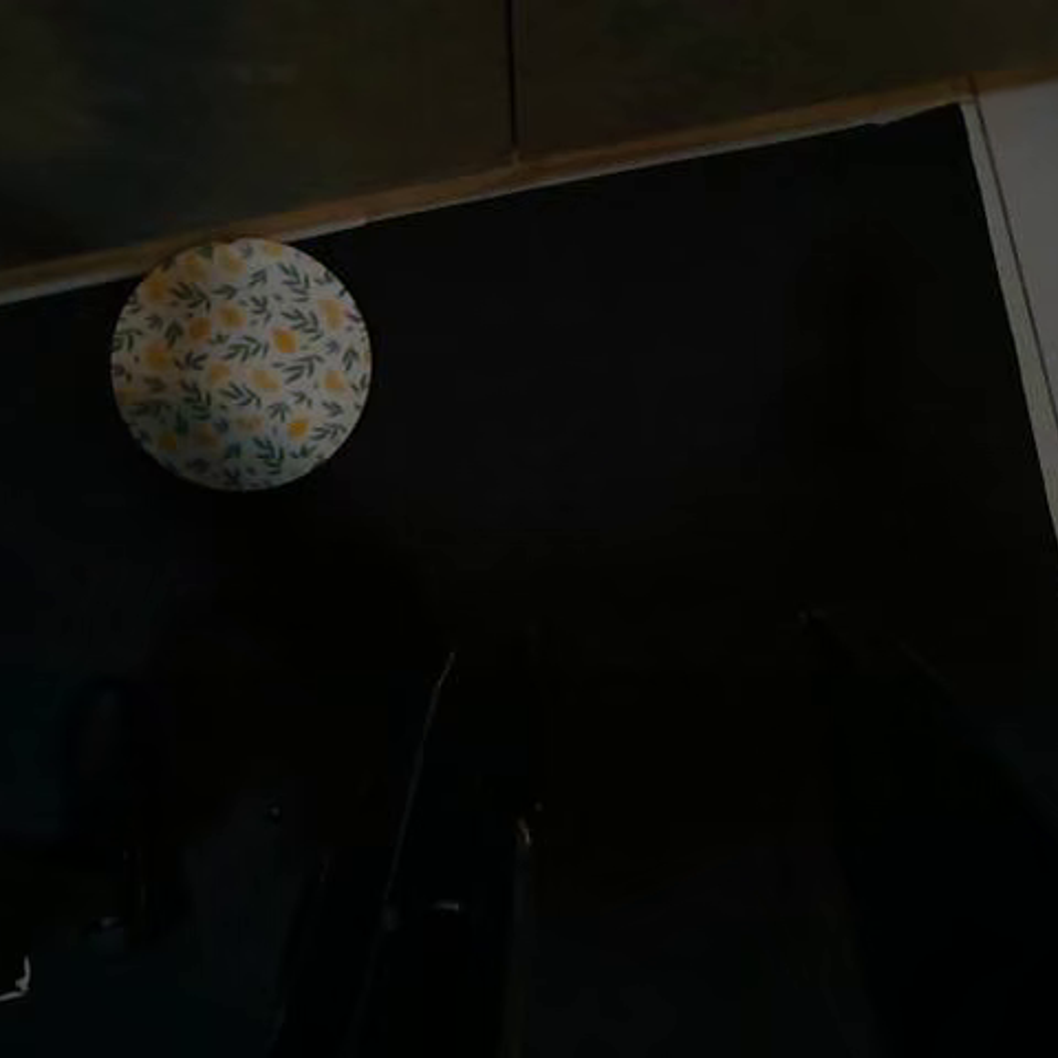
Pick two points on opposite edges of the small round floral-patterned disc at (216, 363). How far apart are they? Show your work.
True size ≈ 19.1 cm
Edges: (113, 363), (371, 363)
Size in the image = 371 − 113 = 258 px
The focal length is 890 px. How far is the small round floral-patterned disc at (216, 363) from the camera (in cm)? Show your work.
Depth = focal length × true size / size in the image = 890 × 19.1 / 258 = 65.9 cm
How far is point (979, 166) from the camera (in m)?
0.725
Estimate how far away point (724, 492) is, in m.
0.687
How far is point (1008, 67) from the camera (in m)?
0.652
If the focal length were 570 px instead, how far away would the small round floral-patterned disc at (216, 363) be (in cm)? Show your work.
Depth = focal length × true size / size in the image = 570 × 19.1 / 258 = 42.2 cm
